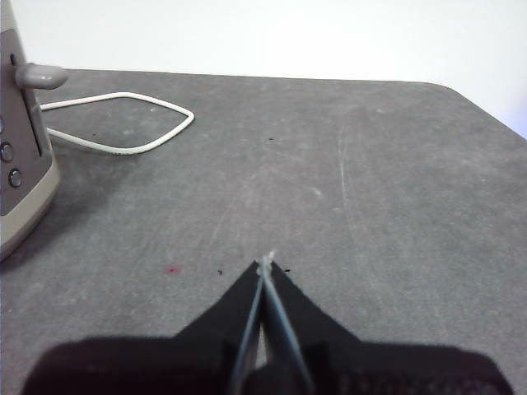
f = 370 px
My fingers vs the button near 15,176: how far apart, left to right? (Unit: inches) 7.1 in to the left
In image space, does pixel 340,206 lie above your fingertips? yes
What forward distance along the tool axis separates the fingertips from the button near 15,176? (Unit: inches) ~5.4 in
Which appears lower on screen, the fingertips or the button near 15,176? the fingertips
